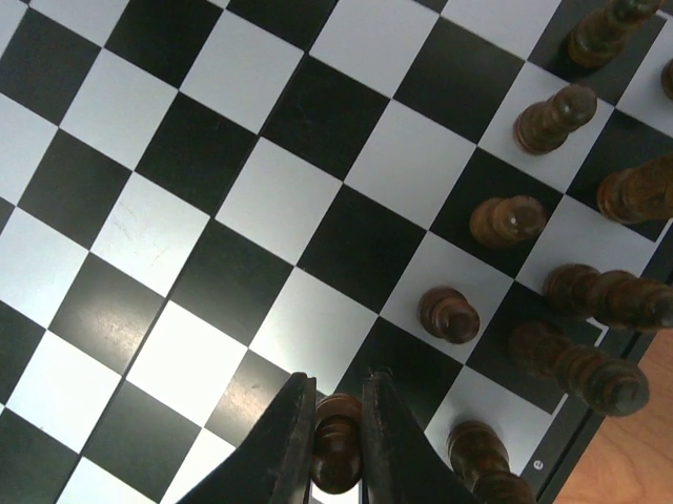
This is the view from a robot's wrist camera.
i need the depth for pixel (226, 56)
13.8 centimeters
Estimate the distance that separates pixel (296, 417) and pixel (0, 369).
13.4 centimeters
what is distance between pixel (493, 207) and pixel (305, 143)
6.3 centimeters
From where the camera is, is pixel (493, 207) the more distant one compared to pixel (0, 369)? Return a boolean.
false
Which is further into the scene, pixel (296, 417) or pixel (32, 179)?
pixel (32, 179)
